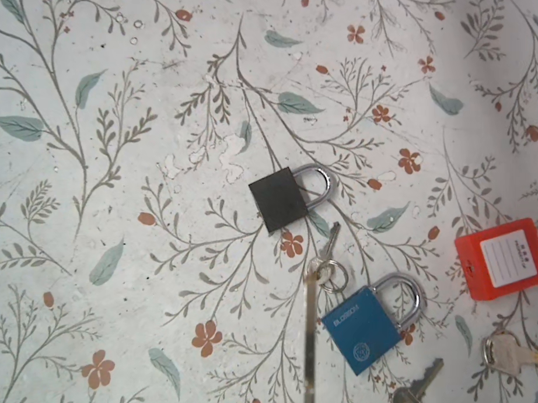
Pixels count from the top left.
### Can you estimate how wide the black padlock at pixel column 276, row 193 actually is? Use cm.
3.1

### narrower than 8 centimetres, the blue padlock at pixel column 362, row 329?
yes

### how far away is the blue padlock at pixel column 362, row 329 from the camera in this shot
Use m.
0.233

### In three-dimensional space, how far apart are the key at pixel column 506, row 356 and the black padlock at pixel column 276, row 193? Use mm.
172

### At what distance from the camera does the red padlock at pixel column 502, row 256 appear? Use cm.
24.1

